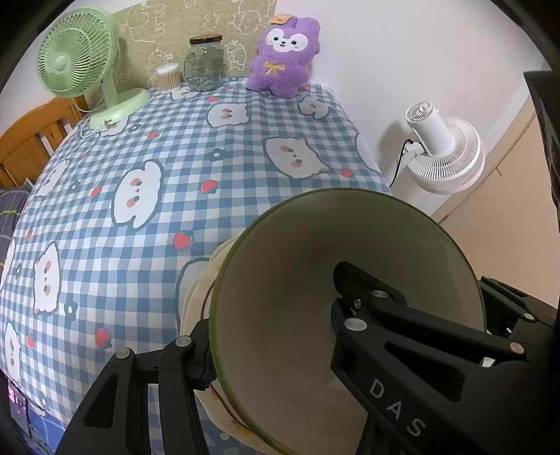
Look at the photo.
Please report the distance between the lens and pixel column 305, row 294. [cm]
Approximately 11.5cm.

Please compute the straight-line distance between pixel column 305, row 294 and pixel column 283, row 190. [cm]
17.2cm or so.

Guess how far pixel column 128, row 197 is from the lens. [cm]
About 22.4cm from the camera.

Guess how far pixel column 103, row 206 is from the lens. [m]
Maybe 0.213m.

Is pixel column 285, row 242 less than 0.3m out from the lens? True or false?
true

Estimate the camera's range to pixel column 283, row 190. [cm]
It's about 25.9cm away.

